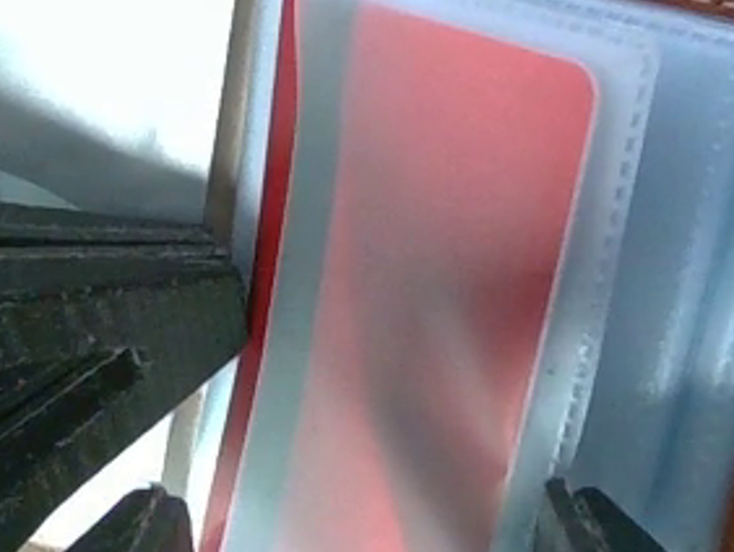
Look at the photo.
### How far is pixel (238, 318) from me, looking through this camera?
13.3 cm

### How far is pixel (193, 290) from me, looking through this camera?
12.5 cm

### How far is pixel (55, 196) from me, looking through this camera?
13.7 cm

### How far is pixel (285, 433) from me, looking through this camera?
12.6 cm

